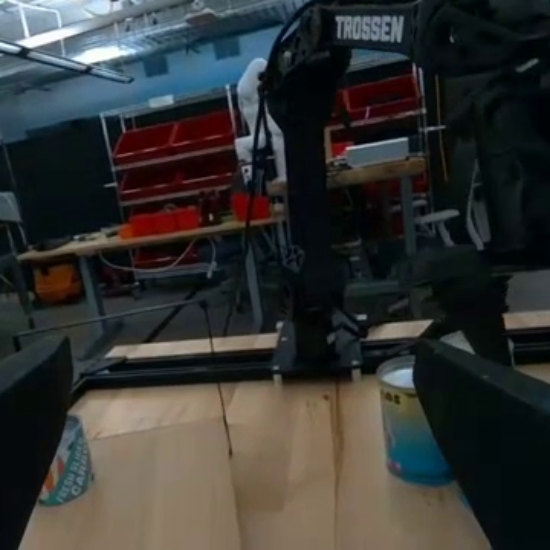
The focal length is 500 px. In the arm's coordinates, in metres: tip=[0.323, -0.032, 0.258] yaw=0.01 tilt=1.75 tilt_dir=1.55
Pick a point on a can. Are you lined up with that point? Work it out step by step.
Can: pixel (416, 463)
Going straight down, the gripper lands: below the picture
Error right in the picture ≈ 0.148 m
Error up in the picture ≈ 0.309 m
Picture right, in the arm's axes = (cos(yaw), sin(yaw)) = (cos(0.01), sin(0.01)) = (1.000, 0.010)
Picture up, in the arm's axes = (-sin(yaw), cos(yaw)) = (-0.010, 1.000)
Move = error right · picture right + error up · picture up = 0.148 · (1.000, 0.010) + 0.309 · (-0.010, 1.000) = (0.145, 0.310) m
New position = tip + move = (0.323, -0.032) + (0.145, 0.310) = (0.468, 0.278) m
Length of the move = √(0.145² + 0.310²) = 0.342 m
Lined up (within 0.02 m)? 0.342 ≥ 0.02, so no
